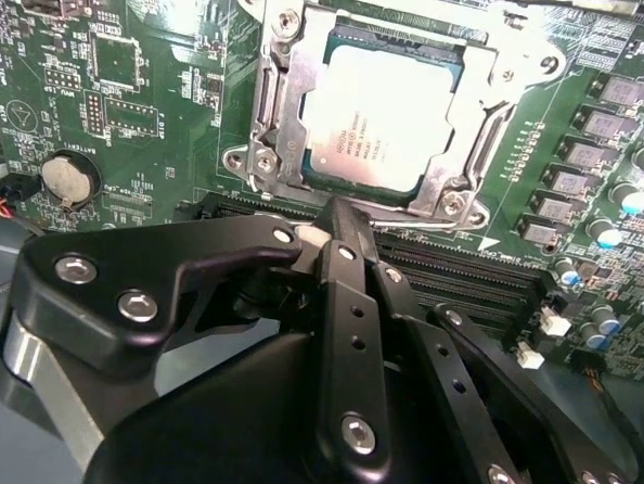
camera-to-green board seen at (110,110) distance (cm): 15.9
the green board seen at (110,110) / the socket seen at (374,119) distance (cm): 9.9
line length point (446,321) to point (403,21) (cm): 9.0
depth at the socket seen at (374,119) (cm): 14.2
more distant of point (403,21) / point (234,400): point (403,21)
